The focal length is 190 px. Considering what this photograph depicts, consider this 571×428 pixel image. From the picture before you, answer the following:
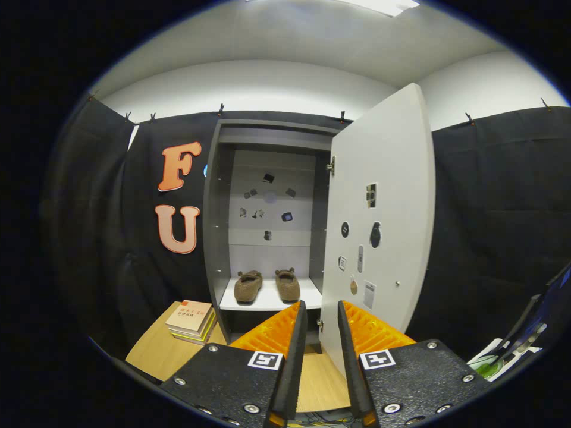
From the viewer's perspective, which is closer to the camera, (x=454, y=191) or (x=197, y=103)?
(x=454, y=191)

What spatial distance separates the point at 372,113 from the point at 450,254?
1.085 meters

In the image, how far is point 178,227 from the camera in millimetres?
1059

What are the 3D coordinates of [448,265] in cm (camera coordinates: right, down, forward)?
(96.3, 35.4, 82.7)

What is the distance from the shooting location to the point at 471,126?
0.660 meters

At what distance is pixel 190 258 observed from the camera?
1.062 m

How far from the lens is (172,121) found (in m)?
1.095

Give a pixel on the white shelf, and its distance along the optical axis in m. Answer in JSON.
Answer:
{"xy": [303, 296], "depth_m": 0.636}

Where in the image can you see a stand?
[503,348]

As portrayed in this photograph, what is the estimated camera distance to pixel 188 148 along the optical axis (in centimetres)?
108.4

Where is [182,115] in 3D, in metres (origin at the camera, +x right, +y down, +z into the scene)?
(-0.795, -0.815, 1.105)

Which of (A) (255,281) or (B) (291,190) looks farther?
(B) (291,190)

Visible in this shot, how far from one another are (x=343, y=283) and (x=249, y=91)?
1612 mm

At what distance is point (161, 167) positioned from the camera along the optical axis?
1.063 metres

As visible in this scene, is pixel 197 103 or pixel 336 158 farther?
pixel 197 103

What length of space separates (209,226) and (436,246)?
1.241 meters

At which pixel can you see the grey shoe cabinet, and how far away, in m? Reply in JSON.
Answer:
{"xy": [219, 214], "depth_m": 0.635}

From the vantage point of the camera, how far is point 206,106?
119.4 centimetres

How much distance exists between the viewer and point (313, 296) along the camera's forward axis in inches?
24.69

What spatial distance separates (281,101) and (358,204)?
134.0 cm
